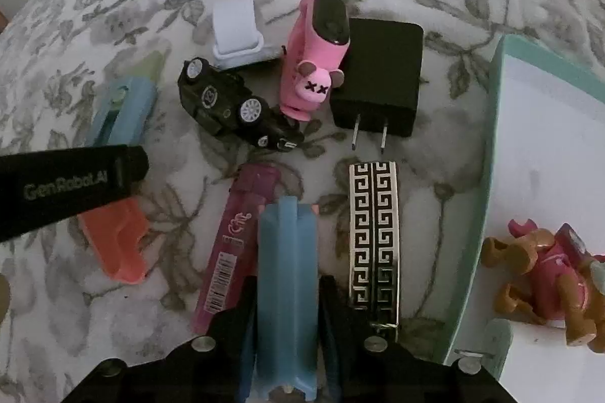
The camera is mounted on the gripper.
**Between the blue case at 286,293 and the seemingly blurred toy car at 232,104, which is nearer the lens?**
the blue case

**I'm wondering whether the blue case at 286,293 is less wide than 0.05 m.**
yes

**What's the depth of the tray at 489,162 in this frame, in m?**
~0.098 m

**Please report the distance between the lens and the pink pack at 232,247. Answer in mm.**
~128 mm

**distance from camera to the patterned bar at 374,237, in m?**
~0.115 m

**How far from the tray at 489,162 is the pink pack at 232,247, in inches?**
~4.3 in

